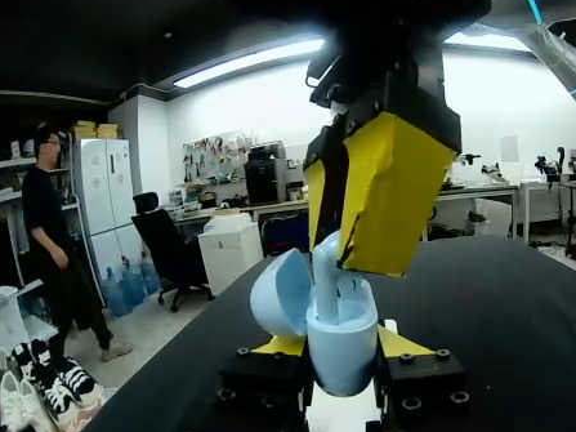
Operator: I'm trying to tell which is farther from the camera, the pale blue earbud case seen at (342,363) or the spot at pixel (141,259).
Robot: spot at pixel (141,259)
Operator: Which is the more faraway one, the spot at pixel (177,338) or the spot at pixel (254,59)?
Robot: spot at pixel (254,59)
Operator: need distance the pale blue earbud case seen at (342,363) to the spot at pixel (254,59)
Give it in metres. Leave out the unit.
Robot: 3.3
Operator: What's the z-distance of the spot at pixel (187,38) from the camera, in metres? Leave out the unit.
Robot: 2.9
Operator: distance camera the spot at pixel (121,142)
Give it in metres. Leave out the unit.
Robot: 3.0
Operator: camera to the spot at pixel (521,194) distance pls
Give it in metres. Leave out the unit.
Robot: 2.1
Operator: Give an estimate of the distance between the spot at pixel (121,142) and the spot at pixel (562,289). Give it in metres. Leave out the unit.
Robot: 4.0
